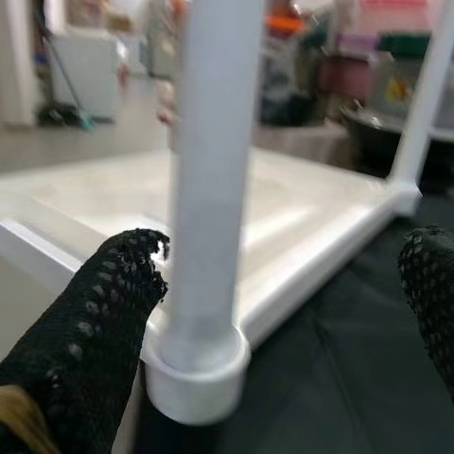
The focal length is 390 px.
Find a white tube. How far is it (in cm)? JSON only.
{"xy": [413, 147], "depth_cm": 57.5}
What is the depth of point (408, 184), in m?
0.596
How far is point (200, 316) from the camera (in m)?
0.179
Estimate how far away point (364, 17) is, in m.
1.183
